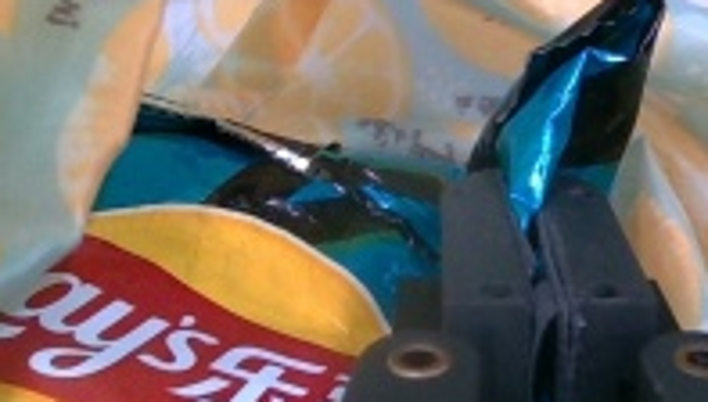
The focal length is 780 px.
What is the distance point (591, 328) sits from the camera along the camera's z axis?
77 mm

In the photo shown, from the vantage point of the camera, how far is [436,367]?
7.1cm

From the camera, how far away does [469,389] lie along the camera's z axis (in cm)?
6.8

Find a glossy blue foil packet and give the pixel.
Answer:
(221, 349)

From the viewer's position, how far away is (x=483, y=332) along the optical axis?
80 mm

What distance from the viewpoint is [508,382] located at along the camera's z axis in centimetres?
8.1

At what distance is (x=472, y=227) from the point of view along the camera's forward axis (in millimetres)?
96

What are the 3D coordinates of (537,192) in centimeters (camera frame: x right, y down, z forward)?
(2.5, -0.1, 10.5)

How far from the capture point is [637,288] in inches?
3.09

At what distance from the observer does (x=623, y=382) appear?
0.08 meters
